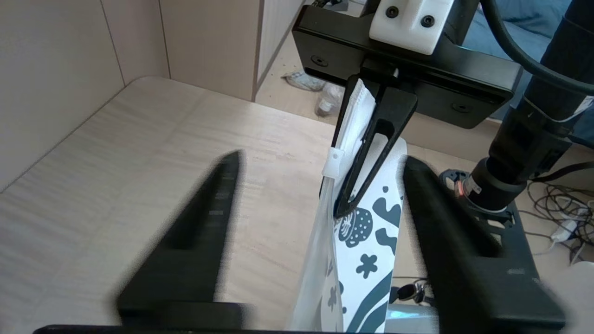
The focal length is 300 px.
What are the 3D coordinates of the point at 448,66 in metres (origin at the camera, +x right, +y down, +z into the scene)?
(0.072, -0.051, 0.144)

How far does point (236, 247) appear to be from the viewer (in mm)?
286

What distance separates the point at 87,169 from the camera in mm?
311

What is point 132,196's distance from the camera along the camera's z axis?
0.987ft

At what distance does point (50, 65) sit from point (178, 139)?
5.36 inches

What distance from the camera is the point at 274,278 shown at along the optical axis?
27.2 cm

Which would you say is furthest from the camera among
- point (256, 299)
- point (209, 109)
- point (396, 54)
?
point (209, 109)

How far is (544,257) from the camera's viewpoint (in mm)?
1280

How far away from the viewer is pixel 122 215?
28.6 cm

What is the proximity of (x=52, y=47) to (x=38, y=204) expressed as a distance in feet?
0.492

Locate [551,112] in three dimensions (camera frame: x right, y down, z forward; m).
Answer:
(0.346, -0.082, 0.412)

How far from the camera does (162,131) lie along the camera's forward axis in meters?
0.361

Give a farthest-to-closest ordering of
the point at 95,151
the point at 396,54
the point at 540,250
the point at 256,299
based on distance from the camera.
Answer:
1. the point at 540,250
2. the point at 95,151
3. the point at 256,299
4. the point at 396,54

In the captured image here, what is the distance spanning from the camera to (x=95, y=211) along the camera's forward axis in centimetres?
28.3

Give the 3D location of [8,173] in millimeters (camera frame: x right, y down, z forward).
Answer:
(-272, 1, 282)

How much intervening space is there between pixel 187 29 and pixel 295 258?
30.3 centimetres

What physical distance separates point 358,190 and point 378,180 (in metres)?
0.017

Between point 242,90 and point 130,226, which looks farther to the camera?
point 242,90

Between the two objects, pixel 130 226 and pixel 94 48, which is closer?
pixel 130 226

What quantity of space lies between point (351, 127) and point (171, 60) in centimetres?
34.6

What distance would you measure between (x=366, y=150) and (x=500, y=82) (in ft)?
0.223

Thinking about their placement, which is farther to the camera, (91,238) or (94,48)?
(94,48)

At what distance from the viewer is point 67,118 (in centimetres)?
32.8
